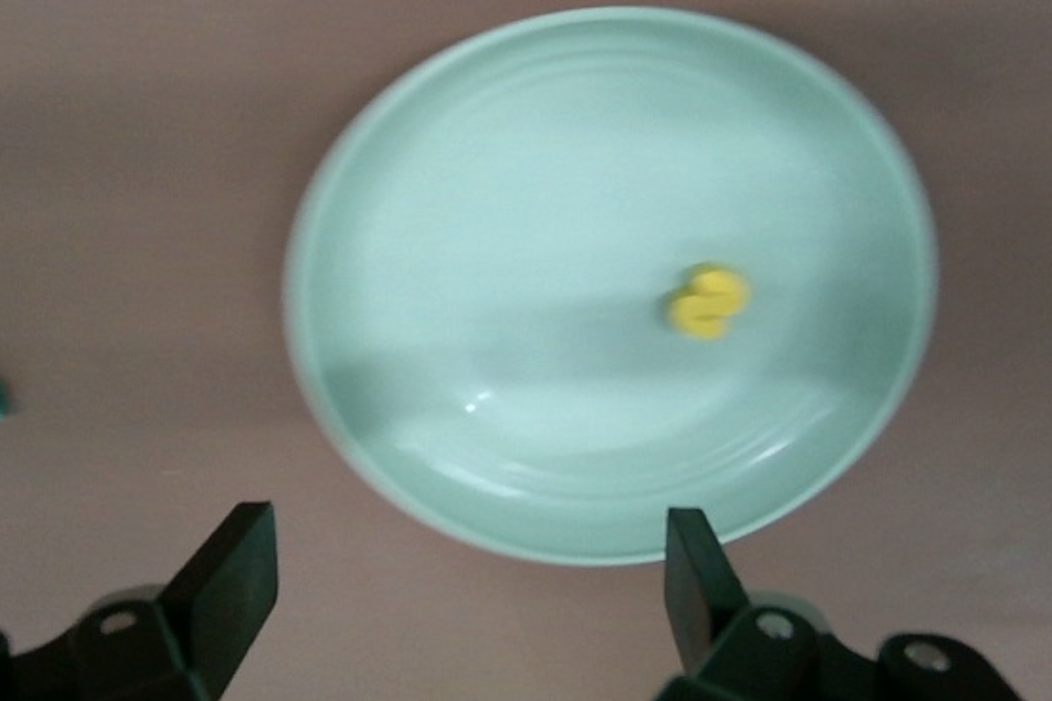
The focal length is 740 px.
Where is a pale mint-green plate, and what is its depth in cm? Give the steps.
Position in the image: (502, 228)
Edges: (285, 285), (935, 285)
Span in pixels = 935 - 285 = 650 px
Actual span ≈ 19.7 cm
Distance = focal length × actual span / span in pixels = 740 × 19.7 / 650 = 22.4 cm
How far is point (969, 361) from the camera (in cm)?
26.4
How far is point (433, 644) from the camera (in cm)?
33.6
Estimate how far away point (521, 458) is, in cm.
28.0
